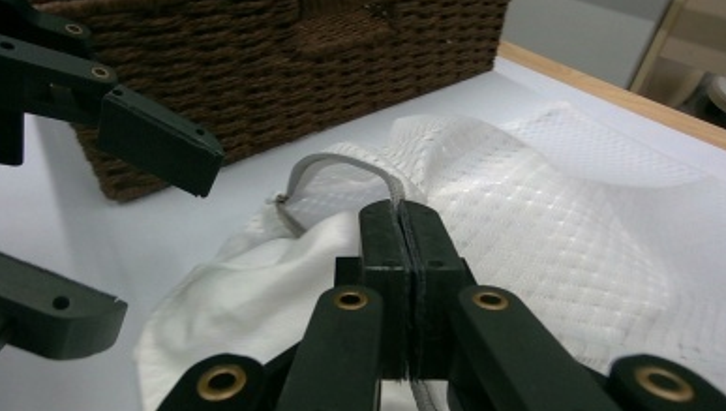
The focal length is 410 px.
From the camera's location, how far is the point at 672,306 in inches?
8.19

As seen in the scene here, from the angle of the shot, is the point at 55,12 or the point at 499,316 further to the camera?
the point at 55,12

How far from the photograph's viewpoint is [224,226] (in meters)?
0.25

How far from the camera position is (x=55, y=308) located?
0.297ft

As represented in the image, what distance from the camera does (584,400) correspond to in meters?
0.05

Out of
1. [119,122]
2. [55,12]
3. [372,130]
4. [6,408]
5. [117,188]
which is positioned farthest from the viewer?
[372,130]

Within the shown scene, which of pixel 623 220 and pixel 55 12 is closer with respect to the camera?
pixel 55 12

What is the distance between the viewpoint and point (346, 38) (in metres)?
0.30

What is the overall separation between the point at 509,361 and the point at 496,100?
0.36 meters

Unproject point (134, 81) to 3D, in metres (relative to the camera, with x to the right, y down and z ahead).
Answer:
(-0.131, -0.071, 0.232)

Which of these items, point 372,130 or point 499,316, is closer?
point 499,316

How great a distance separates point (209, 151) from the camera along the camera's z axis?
0.14 m

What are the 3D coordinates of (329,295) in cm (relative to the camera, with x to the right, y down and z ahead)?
(-0.6, 1.6, 7.2)

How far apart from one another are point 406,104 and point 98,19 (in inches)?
9.47

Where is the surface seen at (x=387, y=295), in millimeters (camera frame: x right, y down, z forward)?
(5, 18, 80)

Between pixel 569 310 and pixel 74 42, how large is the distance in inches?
9.24

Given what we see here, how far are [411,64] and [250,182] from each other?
0.17 meters

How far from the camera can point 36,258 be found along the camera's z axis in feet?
0.76

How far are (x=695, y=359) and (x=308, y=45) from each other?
0.28 meters

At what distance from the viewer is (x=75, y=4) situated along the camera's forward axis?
0.648ft

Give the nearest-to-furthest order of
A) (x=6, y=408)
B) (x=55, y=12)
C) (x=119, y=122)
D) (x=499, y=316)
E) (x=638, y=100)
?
(x=499, y=316), (x=119, y=122), (x=6, y=408), (x=55, y=12), (x=638, y=100)

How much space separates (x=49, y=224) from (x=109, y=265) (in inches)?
2.45

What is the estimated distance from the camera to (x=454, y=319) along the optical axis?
7.0 centimetres
